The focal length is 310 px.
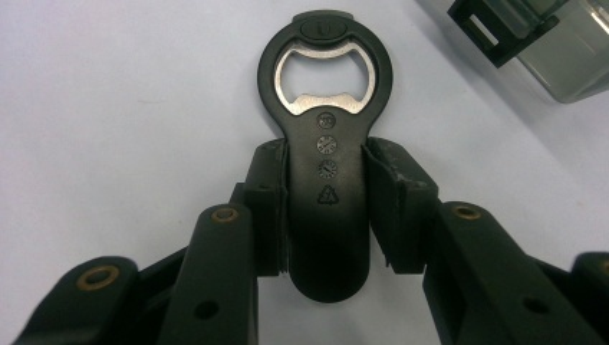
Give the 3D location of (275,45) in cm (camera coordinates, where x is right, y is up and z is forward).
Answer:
(-0.9, 4.0, 9.8)

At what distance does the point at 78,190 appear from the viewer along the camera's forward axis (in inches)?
4.45

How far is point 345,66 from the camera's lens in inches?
4.05

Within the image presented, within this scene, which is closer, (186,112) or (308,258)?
(308,258)

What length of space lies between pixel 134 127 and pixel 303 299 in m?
0.087

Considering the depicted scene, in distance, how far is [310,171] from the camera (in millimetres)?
91

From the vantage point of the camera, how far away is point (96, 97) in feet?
0.382

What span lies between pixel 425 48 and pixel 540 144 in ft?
0.175

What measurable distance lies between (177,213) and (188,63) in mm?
55

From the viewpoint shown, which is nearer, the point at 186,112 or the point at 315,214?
the point at 315,214

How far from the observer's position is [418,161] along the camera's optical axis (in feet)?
0.364

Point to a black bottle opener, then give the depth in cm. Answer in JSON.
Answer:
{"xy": [326, 144], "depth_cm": 9.3}

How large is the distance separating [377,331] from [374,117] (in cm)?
7.1

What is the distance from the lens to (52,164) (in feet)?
0.375

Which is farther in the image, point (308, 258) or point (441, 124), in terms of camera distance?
point (441, 124)

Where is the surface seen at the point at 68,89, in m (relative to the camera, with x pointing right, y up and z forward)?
(-0.089, 0.031, 0.117)

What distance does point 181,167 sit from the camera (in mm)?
112

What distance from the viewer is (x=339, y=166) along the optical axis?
0.091m
